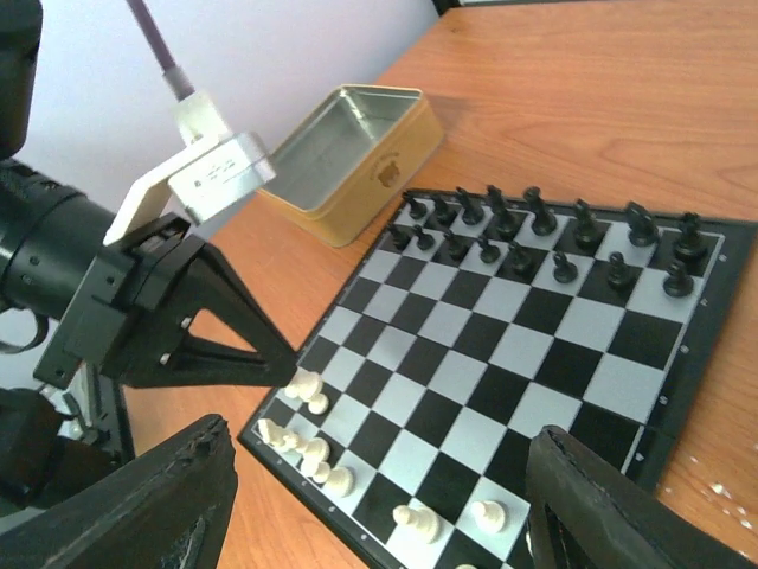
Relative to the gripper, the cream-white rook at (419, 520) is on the right.
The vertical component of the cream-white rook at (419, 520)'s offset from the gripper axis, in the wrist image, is sixteen centimetres down.
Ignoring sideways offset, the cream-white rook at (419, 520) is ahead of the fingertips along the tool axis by nine centimetres.
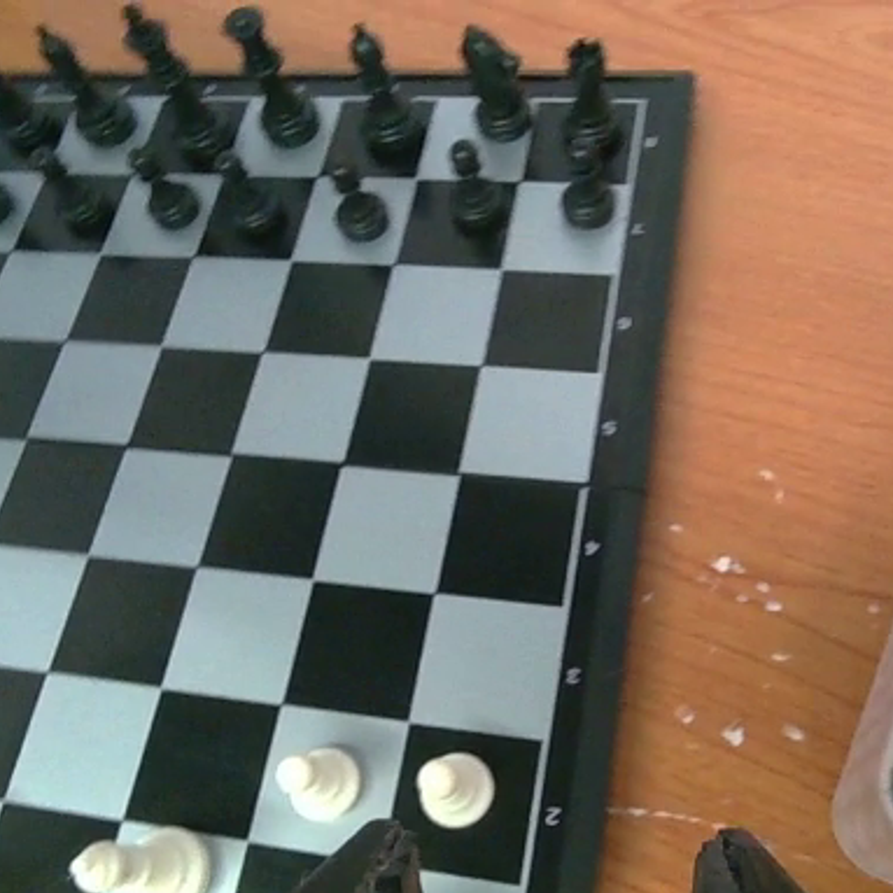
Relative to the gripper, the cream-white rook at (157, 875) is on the left.
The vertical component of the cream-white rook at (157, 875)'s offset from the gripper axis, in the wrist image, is eight centimetres down.
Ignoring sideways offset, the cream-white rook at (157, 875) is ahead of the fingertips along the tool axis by seven centimetres.
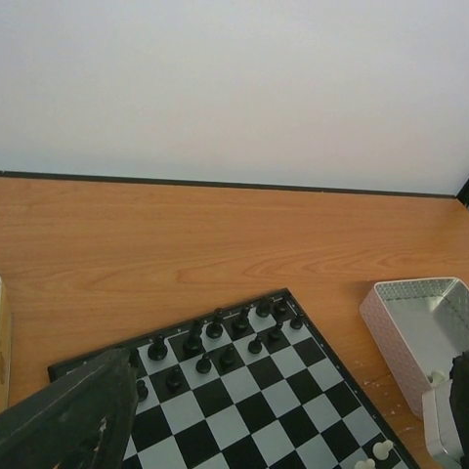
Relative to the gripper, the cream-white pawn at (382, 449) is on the right.
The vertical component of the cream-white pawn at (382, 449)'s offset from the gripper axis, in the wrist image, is twenty-eight centimetres down.
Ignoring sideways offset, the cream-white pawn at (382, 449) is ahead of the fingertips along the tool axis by eighteen centimetres.
